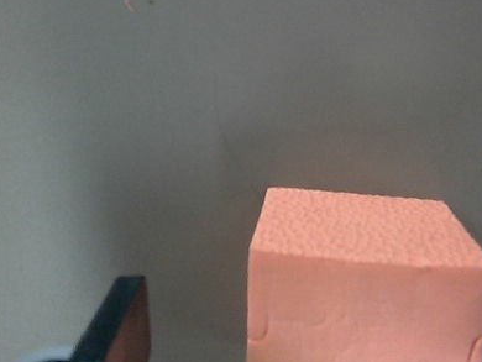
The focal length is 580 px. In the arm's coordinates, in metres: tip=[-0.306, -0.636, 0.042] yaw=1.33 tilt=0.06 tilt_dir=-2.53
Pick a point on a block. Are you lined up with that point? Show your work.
Block: pixel (367, 337)
Where the gripper would land: (320, 290)
Gap right in the image ≈ 0.011 m
Gap up in the image ≈ -0.004 m
Image right, in the arm's axes = (cos(yaw), sin(yaw)) = (cos(1.33), sin(1.33)) = (0.238, 0.971)
Image up, in the arm's axes = (-sin(yaw), cos(yaw)) = (-0.971, 0.238)
Move = gap right × image right + gap up × image up = 0.011 × (0.238, 0.971) + (-0.004) × (-0.971, 0.238) = (0.007, 0.010) m
New position = tip + move = (-0.306, -0.636) + (0.007, 0.010) = (-0.299, -0.626) m
Distance to move = √(0.007² + 0.010²) = 0.012 m
Lined up (within 0.02 m)? 0.012 < 0.02, so yes
